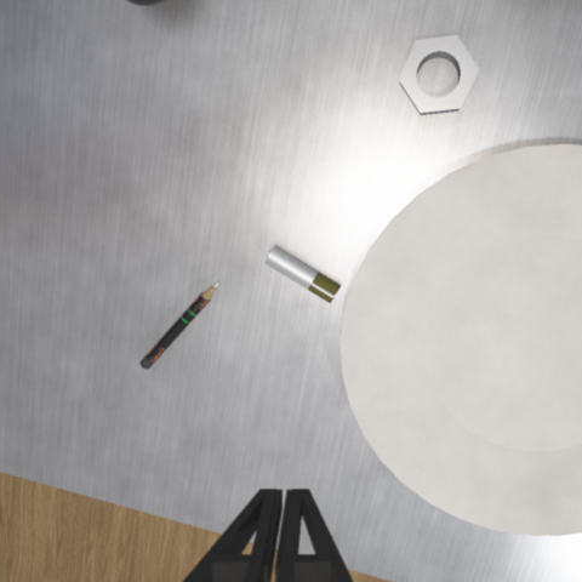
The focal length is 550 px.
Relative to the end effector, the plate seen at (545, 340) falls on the right.
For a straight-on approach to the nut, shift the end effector 2.9 inches right and 5.5 inches up.
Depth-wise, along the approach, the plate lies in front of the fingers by 9.0 inches.
